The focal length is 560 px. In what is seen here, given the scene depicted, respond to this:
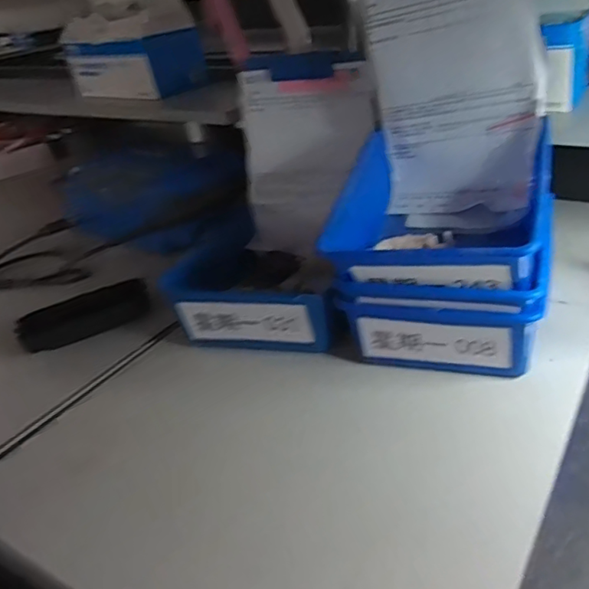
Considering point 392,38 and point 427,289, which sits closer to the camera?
point 427,289

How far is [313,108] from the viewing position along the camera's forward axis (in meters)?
0.566

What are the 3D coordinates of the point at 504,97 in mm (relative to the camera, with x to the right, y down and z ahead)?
(168, -158, 415)

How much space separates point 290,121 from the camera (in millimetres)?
581

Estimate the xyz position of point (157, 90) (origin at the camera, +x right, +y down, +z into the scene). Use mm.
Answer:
(-185, -291, 824)

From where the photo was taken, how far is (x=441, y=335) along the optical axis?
408 mm

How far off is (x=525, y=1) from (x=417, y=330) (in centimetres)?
26.1

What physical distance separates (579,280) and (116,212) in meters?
0.545

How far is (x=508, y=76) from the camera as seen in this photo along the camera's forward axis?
406 millimetres

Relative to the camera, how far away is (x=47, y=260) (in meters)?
0.729

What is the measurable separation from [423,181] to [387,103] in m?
0.075

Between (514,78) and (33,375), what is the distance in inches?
18.74

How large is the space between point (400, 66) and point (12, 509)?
0.437m

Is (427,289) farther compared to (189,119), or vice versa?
(189,119)

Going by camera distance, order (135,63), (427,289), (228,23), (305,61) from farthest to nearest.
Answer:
(135,63) > (228,23) > (305,61) > (427,289)

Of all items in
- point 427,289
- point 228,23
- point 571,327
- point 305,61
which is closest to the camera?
point 427,289

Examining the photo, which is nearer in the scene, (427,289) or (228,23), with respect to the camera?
(427,289)

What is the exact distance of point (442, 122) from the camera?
456 mm

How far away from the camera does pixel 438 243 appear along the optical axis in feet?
1.405

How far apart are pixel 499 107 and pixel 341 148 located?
0.609 feet

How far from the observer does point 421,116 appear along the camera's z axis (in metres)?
0.464

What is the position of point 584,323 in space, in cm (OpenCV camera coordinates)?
(24.4, 2.4, 43.8)

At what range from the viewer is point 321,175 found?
591 mm
